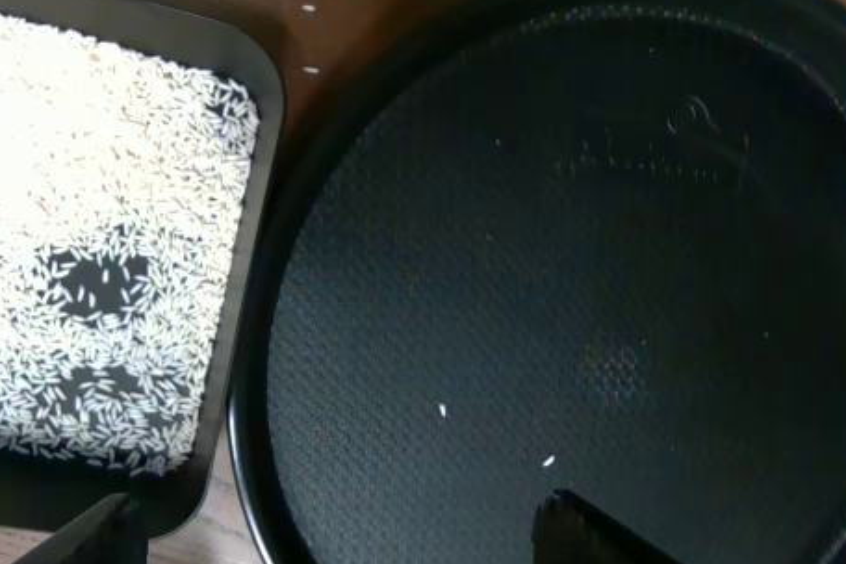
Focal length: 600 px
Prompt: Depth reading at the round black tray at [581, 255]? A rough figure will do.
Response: 11 in.

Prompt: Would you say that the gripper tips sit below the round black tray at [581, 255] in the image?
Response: Yes.

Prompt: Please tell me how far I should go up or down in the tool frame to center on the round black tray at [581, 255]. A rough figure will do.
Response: 1 in down.

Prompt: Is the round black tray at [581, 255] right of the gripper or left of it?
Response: Right.

